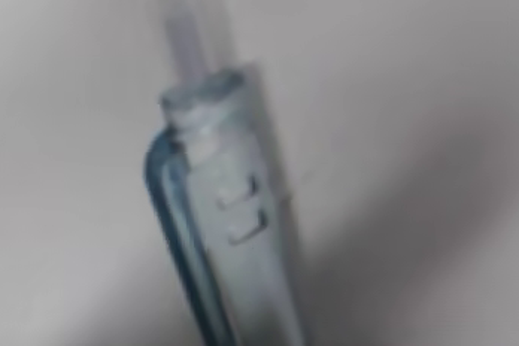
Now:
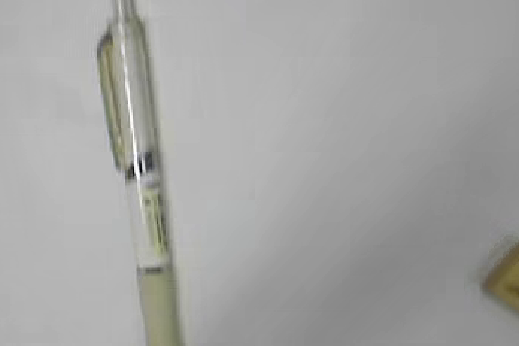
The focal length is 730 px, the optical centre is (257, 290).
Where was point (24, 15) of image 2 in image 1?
out of view
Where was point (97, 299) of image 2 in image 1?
out of view
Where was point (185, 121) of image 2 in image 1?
out of view
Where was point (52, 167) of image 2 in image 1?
out of view
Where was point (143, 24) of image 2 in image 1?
out of view
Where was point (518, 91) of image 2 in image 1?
out of view
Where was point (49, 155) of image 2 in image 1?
out of view
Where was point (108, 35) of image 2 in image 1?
out of view
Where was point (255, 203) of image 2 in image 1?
out of view
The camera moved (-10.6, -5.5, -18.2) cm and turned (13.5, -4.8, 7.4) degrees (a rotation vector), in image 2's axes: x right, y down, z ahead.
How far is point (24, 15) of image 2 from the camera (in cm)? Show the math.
Same point in image 1: out of view, so can't triangulate
Depth: about 23.2 cm
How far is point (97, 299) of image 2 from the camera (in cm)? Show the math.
Same point in image 1: out of view, so can't triangulate
Depth: about 25.8 cm
